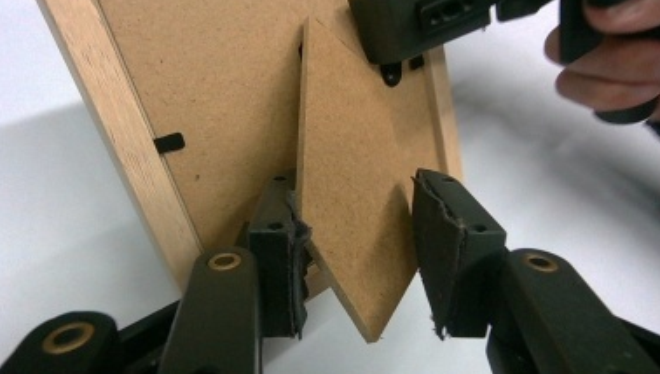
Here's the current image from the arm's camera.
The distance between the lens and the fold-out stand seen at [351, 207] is 3.4 inches.
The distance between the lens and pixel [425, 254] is 3.5 inches.
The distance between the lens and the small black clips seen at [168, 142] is 3.6 inches.
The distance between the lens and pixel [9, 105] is 6.4 inches.
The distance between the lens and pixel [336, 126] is 3.6 inches.
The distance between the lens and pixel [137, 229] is 5.8 inches.
